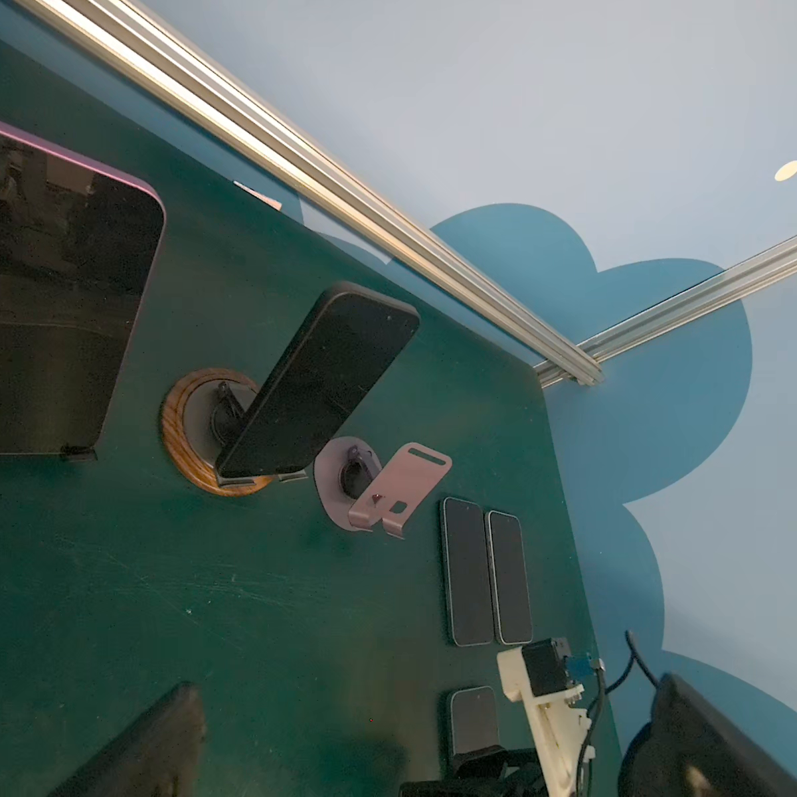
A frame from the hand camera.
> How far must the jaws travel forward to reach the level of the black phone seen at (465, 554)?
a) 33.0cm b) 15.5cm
a)
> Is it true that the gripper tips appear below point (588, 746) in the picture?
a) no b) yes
a)
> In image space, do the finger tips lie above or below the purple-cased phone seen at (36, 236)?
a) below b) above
a)
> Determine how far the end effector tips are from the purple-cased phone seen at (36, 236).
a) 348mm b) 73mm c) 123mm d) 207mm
d)
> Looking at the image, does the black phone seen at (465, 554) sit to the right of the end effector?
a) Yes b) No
a)
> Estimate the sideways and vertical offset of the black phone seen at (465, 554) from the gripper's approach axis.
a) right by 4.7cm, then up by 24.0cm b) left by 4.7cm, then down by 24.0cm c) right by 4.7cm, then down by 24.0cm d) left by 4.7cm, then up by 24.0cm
c)
